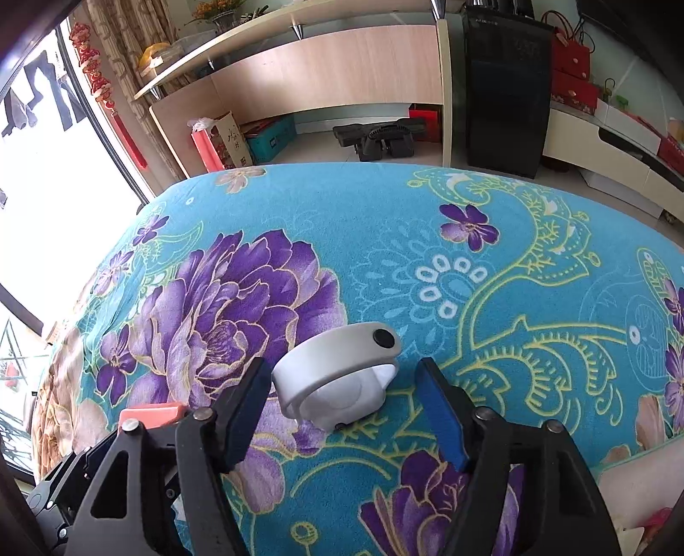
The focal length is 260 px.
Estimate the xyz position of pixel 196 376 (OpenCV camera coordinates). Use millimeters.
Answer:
(-96, 55, 150)

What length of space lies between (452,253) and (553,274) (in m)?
0.075

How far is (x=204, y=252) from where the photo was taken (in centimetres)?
21.9

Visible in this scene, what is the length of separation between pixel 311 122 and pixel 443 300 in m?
1.584

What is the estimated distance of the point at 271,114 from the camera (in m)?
1.166

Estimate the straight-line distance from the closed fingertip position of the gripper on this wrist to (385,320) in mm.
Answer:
36

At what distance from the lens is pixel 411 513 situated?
9.0 centimetres

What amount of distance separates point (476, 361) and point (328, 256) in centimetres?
11.8

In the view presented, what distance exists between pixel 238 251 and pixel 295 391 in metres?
0.151

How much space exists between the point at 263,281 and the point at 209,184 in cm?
21.4

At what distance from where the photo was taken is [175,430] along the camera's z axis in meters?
0.066

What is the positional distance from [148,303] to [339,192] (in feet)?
0.675

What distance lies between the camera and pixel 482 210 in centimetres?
17.1

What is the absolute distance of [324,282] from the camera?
0.170 meters

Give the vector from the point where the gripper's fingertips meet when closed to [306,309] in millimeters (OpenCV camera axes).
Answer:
(-23, -27, 34)

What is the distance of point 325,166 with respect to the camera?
25.5cm

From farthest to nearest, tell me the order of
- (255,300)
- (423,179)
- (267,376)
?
(423,179)
(255,300)
(267,376)

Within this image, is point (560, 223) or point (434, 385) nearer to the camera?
point (434, 385)

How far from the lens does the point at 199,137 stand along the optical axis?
93.7 cm

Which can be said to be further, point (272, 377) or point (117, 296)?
point (117, 296)

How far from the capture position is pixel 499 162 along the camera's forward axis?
2.759 ft

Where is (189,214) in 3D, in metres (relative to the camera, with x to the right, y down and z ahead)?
(-0.183, -0.096, 0.268)

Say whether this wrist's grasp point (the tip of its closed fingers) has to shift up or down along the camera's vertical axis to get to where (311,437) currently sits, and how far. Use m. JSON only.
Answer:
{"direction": "down", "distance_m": 0.037}

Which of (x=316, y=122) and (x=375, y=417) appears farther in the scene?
(x=316, y=122)

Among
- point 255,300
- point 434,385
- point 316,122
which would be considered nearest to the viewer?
point 434,385

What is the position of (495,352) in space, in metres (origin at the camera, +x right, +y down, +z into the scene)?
(0.084, 0.032, 0.122)

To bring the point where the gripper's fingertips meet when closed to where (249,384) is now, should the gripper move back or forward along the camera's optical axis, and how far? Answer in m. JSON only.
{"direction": "back", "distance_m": 0.038}
